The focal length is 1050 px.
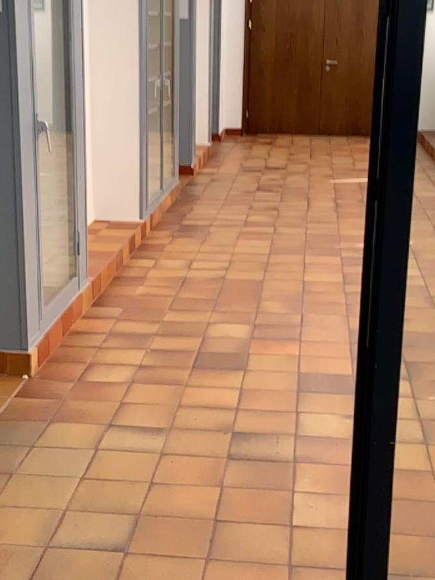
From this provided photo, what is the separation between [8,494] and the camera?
3.52 meters

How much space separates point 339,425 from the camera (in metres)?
4.08

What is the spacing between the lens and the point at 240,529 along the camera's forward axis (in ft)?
10.8

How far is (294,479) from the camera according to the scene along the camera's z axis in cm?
364

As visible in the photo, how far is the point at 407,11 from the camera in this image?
1982 mm

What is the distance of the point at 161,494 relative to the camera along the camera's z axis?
3.51m
